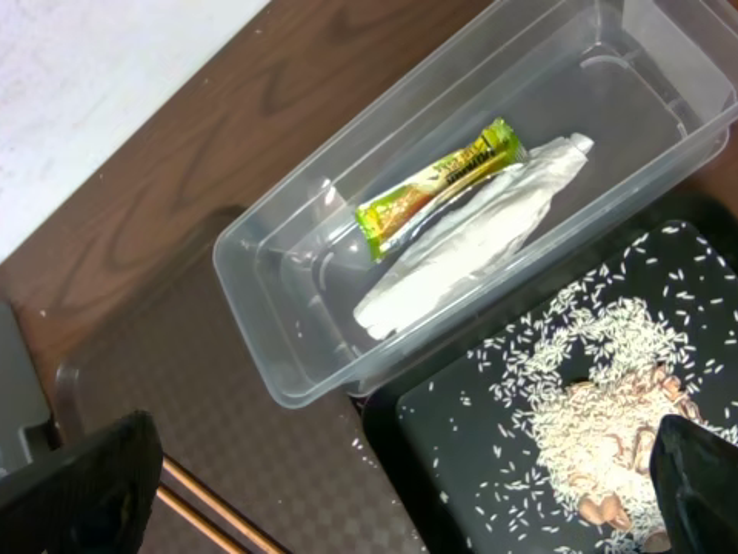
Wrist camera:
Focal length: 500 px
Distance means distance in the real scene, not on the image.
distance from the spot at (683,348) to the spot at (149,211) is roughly 48.5 centimeters
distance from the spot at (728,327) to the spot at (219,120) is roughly 45.3 centimeters
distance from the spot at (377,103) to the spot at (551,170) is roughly 12.3 centimeters
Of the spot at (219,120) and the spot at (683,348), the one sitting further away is the spot at (219,120).
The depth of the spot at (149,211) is 51.8 centimeters.
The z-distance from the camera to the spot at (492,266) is 34.7 centimeters.
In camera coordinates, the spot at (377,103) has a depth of 30.1 centimeters.
